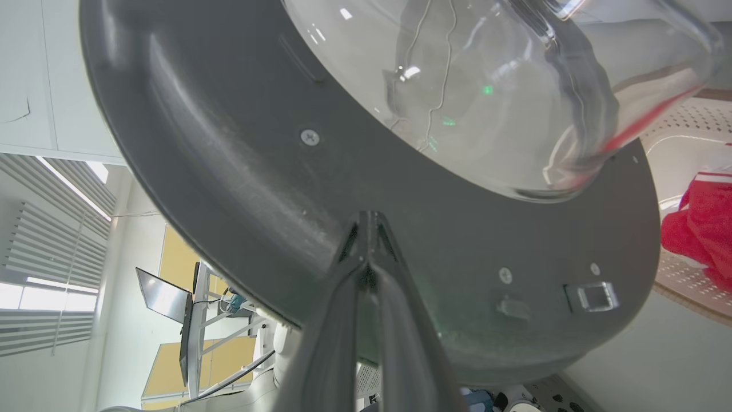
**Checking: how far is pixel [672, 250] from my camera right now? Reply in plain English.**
About 365 mm.

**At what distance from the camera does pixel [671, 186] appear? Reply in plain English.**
372 mm from the camera.

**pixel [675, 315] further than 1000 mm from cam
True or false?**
False

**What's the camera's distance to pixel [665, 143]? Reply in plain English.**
Maybe 399 mm.

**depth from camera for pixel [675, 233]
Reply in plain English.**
About 359 mm.

